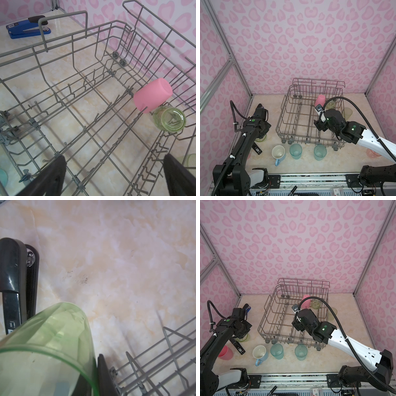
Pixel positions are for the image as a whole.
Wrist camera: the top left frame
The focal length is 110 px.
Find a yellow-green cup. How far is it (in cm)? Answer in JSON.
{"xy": [169, 119], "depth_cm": 31.5}
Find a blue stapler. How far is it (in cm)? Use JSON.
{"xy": [29, 28], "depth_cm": 45.0}
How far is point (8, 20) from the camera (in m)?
0.521
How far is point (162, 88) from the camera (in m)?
0.307
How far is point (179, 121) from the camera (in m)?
0.304
